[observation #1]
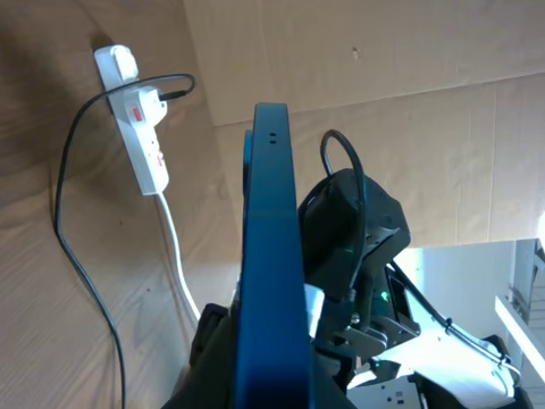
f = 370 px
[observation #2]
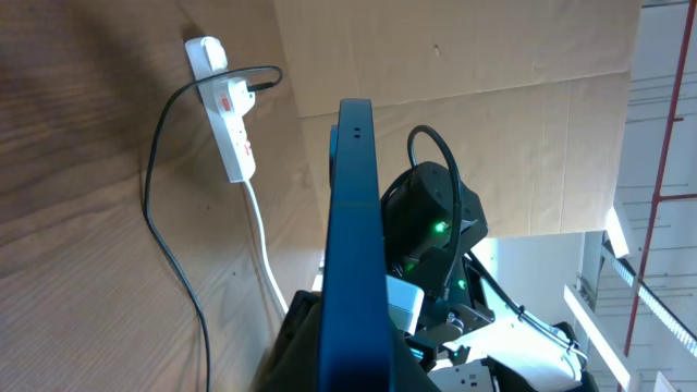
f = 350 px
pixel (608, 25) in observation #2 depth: 760 millimetres.
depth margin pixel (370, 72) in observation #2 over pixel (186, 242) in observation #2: 446 millimetres.
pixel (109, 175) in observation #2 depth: 327 millimetres.
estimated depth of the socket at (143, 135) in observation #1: 521 millimetres.
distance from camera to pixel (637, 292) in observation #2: 3253 millimetres.
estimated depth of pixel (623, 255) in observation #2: 2970 millimetres.
